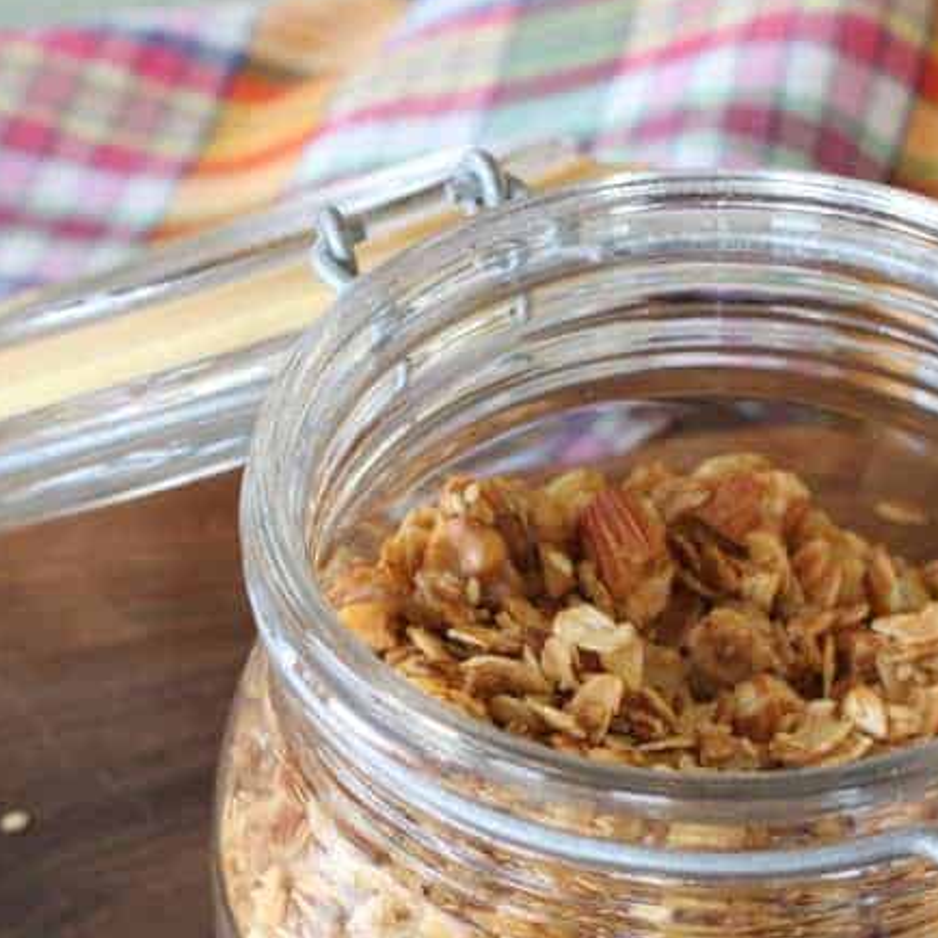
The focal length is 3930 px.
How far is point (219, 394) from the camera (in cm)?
45.9
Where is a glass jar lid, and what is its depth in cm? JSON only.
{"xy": [161, 346], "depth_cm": 47.1}
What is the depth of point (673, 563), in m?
0.46
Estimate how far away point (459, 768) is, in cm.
39.8
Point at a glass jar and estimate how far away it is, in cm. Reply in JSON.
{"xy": [731, 926], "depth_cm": 40.8}
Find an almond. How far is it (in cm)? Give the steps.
Location: (627, 554)
Edge pixels: (604, 487), (653, 621)
Size in the image = sqrt((653 - 604)^2 + (621 - 487)^2) = 143 px
Actual size: about 1.7 cm
Distance = focal length * actual size / size in the image = 3930 * 1.7 / 143 = 46.7 cm
